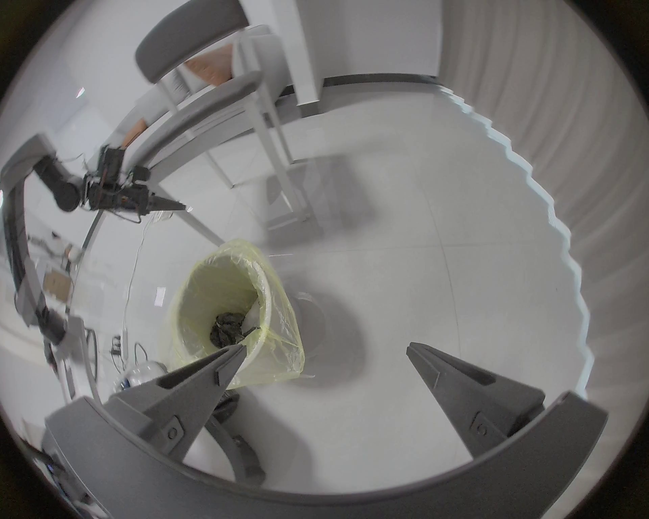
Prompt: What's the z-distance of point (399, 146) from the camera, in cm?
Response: Around 69.1 cm.

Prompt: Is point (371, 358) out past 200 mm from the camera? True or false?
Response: true

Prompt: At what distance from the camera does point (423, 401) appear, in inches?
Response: The depth is 12.8 in.

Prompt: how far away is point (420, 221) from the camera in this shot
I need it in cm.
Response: Estimated at 52.0 cm.

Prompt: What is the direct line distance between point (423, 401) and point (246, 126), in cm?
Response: Around 75.1 cm.

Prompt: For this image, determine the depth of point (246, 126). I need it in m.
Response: 0.288 m, roughly.

